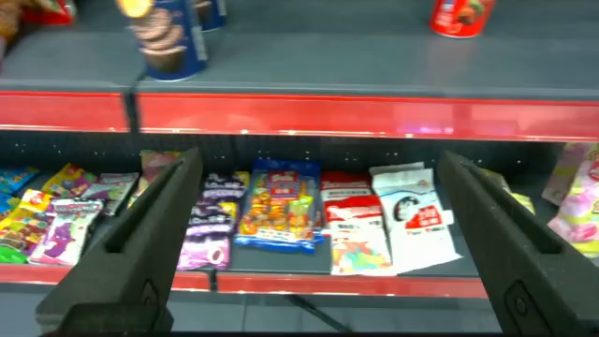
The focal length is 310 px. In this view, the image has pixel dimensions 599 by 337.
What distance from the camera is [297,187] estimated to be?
70.7 cm

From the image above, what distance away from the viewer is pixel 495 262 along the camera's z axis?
0.090 meters

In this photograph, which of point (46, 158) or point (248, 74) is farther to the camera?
point (46, 158)

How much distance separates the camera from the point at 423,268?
2.012 feet

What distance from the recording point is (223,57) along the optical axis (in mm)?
355

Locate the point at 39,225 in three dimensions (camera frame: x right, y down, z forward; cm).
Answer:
(-58.2, 11.3, 68.1)

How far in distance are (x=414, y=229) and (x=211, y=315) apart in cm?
65.1

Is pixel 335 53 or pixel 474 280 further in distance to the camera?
pixel 474 280

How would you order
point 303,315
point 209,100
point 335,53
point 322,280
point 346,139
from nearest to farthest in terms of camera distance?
point 209,100
point 335,53
point 322,280
point 346,139
point 303,315

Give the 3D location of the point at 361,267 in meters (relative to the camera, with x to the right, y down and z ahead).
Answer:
(0.121, 0.182, 0.602)

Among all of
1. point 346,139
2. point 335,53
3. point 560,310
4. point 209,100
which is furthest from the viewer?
point 346,139

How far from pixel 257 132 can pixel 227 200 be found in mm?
416

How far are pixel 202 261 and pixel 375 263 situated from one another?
0.341 meters

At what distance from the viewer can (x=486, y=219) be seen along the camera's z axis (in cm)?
9.5

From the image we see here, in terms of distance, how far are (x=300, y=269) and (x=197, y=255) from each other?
0.207 m

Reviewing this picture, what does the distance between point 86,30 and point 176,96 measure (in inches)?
8.82

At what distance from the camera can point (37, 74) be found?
332 millimetres

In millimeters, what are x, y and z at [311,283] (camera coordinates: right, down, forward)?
(22, 214, 604)

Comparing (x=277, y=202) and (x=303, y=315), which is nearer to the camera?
(x=277, y=202)

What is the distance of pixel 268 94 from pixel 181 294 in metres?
0.855

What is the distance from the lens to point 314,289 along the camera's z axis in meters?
0.611

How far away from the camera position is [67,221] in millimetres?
667

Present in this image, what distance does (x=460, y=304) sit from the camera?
3.101ft
